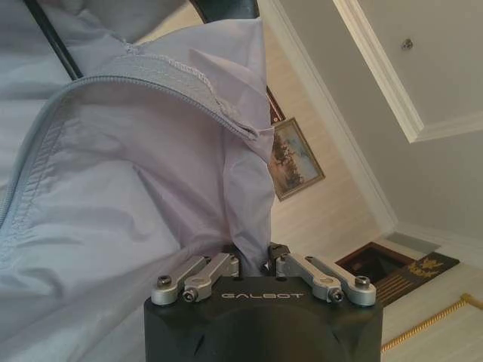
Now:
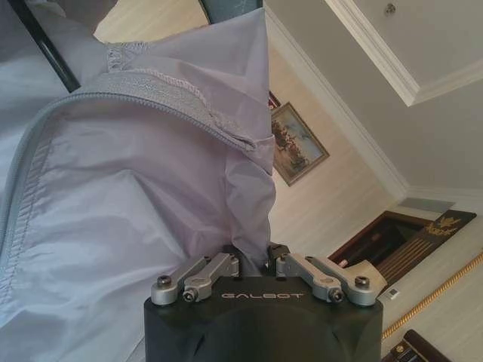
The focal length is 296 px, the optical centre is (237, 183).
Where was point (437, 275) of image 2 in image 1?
[412, 314]
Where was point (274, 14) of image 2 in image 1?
[294, 30]
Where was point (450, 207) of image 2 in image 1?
[435, 250]
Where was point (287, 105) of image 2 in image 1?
[292, 120]
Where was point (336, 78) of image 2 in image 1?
[344, 103]
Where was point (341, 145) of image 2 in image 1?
[338, 170]
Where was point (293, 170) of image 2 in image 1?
[286, 186]
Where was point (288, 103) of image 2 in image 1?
[293, 118]
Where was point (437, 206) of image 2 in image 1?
[422, 246]
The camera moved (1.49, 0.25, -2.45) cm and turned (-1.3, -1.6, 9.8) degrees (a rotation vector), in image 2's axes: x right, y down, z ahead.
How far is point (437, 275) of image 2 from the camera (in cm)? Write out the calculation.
Same point in image 1: (412, 314)
Lens distortion: small
Without the rotation = (412, 314) rotated by (1.3, 1.6, -9.8) degrees = (441, 276)
Shift in x = 441 - 437 = 4 px, too small to triangulate
Estimated depth ≈ 213.8 cm
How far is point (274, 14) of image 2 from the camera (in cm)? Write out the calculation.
Same point in image 1: (294, 30)
Lens distortion: small
Without the rotation = (294, 30) rotated by (1.3, 1.6, -9.8) degrees = (275, 12)
Shift in y = 12 - 14 = -2 px, too small to triangulate
Estimated depth ≈ 346.9 cm
